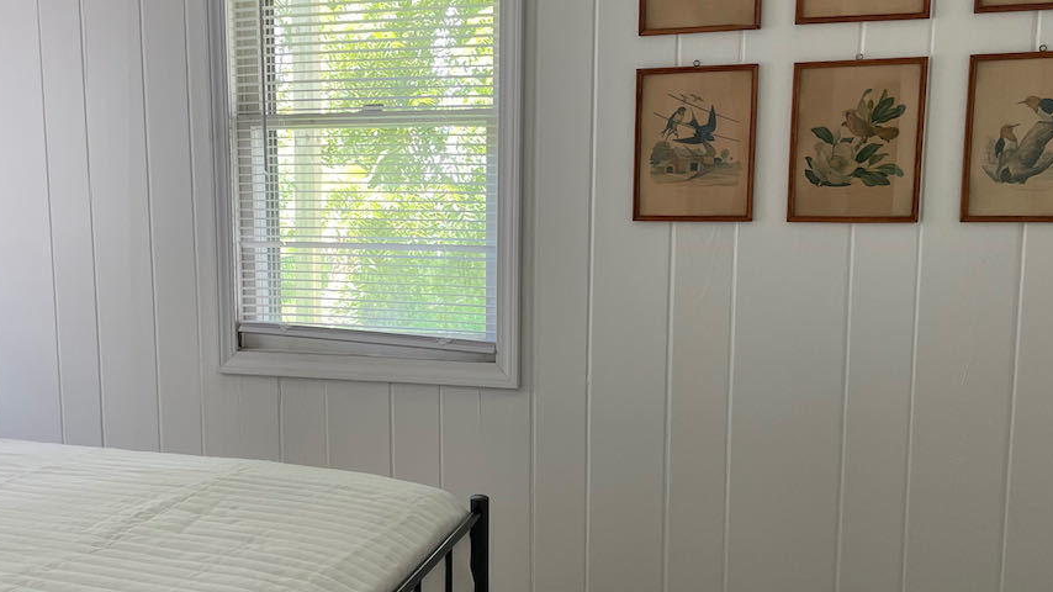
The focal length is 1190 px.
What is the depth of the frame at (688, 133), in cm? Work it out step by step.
Edges: (695, 65), (695, 222)
Actual span: about 32.2 cm
Apparent span = 222 - 65 = 157 px
Depth = focal length * actual span / apparent span = 1190 * 32.2 / 157 = 244.1 cm
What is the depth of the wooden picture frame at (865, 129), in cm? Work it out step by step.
Edges: (857, 59), (857, 223)
Actual span: about 32.0 cm
Apparent span = 223 - 59 = 164 px
Depth = focal length * actual span / apparent span = 1190 * 32.0 / 164 = 232.2 cm
